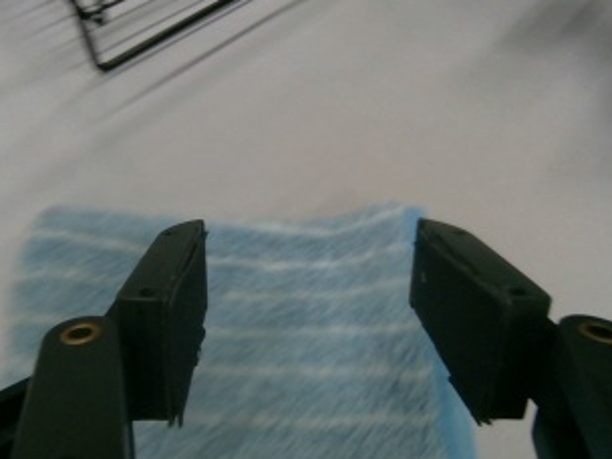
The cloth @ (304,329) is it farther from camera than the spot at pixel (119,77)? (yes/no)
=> no
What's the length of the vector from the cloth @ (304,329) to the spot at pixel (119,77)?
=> 16.0 cm
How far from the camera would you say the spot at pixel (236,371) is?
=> 15.9 cm
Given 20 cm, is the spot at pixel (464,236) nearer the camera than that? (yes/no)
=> yes
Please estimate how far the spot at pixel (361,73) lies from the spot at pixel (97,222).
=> 16.1 cm
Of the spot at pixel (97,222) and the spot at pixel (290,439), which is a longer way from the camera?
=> the spot at pixel (97,222)
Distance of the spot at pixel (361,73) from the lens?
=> 24.7 cm
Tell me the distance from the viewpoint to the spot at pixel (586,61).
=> 28.0 cm
